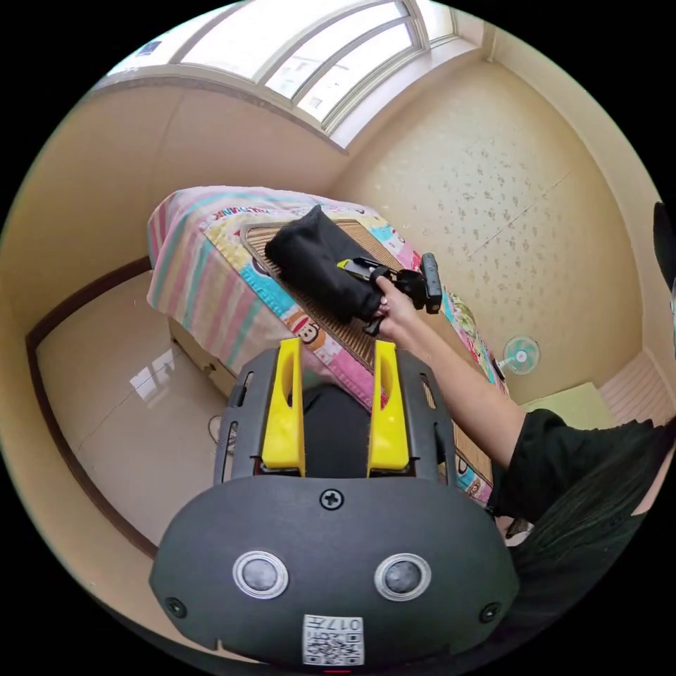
What's the difference between how far point (267, 410) is and how far point (403, 502) is from the camera? Measure in cm. Format: JSON
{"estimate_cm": 3.3}
Please give distance of point (451, 501) from point (396, 408). Measure in cm. Format: JSON
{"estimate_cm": 4.3}
How far off is point (282, 437) from point (258, 436)? Measure in cm. Format: JSON
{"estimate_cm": 0.9}
How do point (258, 436) and point (451, 501) compare, which is closer to the camera? Format: JSON
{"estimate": "point (451, 501)"}
depth of point (377, 482)
Measure in cm. Format: JSON
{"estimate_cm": 4.9}
Distance of point (403, 502) relative to point (377, 482)? Measure in cm. Format: JSON
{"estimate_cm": 1.0}
What's the distance to point (396, 408) from the camera position? Measure in cm. Format: JSON
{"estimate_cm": 7.9}
